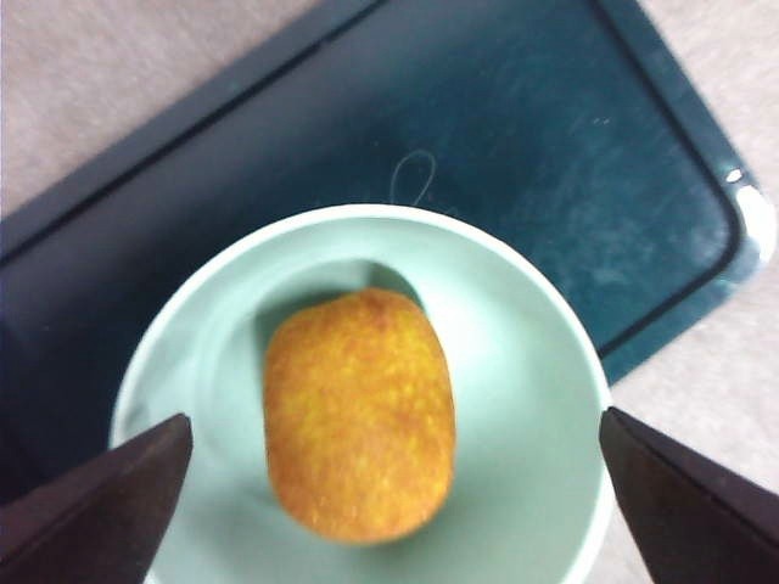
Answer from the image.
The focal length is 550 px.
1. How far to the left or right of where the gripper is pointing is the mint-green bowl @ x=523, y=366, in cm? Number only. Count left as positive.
-3.7
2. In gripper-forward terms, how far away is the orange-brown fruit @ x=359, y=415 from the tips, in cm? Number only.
1.7
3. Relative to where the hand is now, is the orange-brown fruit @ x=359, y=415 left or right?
left
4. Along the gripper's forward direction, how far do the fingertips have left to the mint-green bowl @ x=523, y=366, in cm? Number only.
4.6
